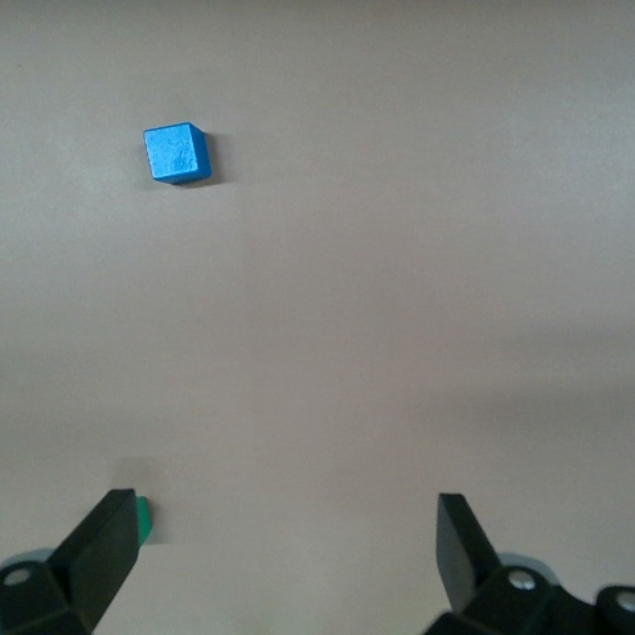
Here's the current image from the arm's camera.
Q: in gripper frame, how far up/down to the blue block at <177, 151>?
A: up by 7.3 inches
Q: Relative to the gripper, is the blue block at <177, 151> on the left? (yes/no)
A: yes
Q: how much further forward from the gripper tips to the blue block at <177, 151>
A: 14.4 inches
